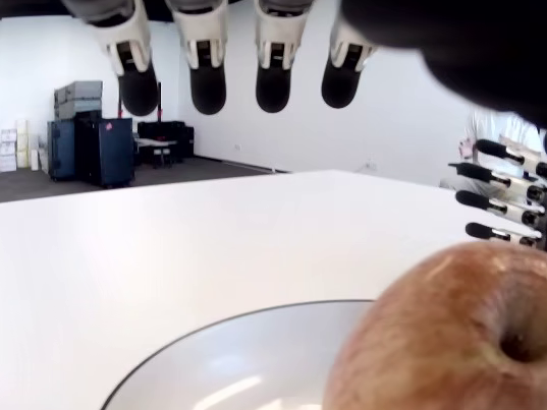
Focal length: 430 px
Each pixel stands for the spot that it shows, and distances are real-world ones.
- how far between point <250, 336> and point <159, 367>
Use a full sentence.
- The real-world distance between point <250, 336> and point <159, 367> is approximately 4.4 cm.
- What's the camera's distance to point <250, 336>? Use a full sentence.
- Point <250, 336> sits 17.3 cm from the camera.
- How far does the camera sit from point <156, 389>? Use a full sentence.
- Measured from the camera, point <156, 389> is 13.8 cm away.
- Find how much deeper point <321, 350> is than point <151, 404> in this image. Use a full sentence.
- Along the depth axis, point <321, 350> lies beyond point <151, 404> by 4.7 cm.
- I want to know how far point <151, 404> is from point <323, 326>. Use a full sentence.
- The vector from point <151, 404> to point <323, 326> has a length of 8.7 cm.
- What is the direct line distance between point <244, 362> and point <321, 350>? Use a full sentence.
- The Euclidean distance from point <244, 362> to point <321, 350> measures 3.6 cm.
